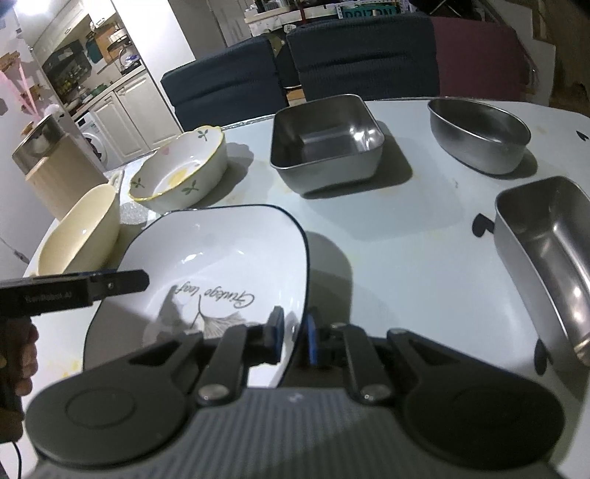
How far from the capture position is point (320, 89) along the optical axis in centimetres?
64.4

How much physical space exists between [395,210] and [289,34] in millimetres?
604

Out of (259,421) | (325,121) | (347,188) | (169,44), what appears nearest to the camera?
(259,421)

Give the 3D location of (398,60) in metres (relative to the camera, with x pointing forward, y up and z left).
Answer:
(0.543, 0.485, -0.262)

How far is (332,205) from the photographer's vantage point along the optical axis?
0.806 ft

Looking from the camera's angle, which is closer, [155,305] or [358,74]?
[155,305]

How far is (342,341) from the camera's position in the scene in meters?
0.09

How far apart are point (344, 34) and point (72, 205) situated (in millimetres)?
715

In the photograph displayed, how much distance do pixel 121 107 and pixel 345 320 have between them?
2657mm

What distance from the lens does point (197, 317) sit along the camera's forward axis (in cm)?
19.2

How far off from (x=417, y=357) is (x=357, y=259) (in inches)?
5.46

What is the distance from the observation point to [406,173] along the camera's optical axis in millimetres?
246

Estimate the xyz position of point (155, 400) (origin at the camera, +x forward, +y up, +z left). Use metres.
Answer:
(0.048, -0.033, 0.031)

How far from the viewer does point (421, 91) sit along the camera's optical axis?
597 millimetres

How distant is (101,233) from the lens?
263 millimetres

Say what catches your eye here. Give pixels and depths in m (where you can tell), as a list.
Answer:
- oval steel bowl (479, 135)
- square steel container (326, 144): 0.307 m
- pale table (406, 228): 0.207 m
- rectangular steel container (546, 258)

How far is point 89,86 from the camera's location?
201.0cm

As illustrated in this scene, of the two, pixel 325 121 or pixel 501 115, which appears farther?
pixel 325 121
